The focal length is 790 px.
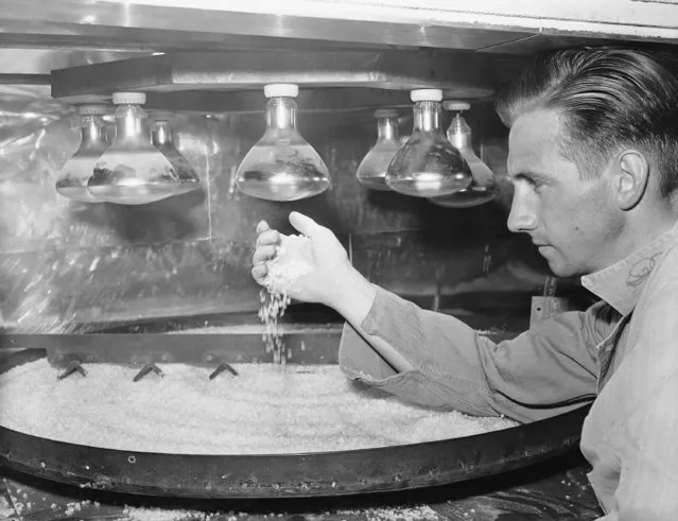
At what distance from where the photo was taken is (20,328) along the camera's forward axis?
9.05ft

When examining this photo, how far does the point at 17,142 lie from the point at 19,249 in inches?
14.4

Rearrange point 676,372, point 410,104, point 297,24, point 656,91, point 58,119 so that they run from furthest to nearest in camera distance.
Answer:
point 58,119 > point 410,104 > point 656,91 > point 297,24 > point 676,372

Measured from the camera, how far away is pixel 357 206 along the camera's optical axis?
340 centimetres

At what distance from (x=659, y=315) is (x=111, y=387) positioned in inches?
61.6

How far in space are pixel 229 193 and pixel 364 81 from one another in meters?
1.72

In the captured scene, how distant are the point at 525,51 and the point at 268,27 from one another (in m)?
0.52

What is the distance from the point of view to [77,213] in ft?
9.31

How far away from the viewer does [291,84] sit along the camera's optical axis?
1.45 meters

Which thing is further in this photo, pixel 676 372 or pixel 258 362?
pixel 258 362

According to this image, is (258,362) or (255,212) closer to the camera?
(258,362)

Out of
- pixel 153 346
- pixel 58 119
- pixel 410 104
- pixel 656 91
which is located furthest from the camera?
pixel 58 119

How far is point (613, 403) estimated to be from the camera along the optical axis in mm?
958

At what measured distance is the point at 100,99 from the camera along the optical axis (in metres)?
1.64

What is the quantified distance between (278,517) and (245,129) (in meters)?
1.87

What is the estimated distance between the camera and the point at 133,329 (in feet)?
9.21

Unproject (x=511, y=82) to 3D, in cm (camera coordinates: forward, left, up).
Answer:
(140, -31, 32)

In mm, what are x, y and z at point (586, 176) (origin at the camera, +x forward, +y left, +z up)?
(1252, -391, 133)

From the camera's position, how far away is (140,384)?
2135 millimetres

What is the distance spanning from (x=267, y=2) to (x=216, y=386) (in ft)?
4.44

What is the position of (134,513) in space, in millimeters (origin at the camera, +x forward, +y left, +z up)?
(1572, 407, -502)

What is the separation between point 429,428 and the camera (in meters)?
1.72

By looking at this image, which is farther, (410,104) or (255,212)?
(255,212)
